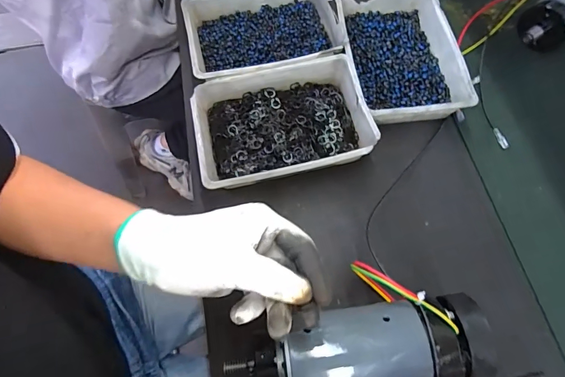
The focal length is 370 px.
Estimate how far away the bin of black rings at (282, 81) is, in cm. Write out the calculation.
Opposite edges: (194, 139), (366, 105)
Actual size ≈ 21.1 cm
Size in pixels = √((366 - 194)² + (139 - 105)²) = 175 px
Distance = focal length · actual size / size in pixels = 370 · 21.1 / 175 = 44.6 cm
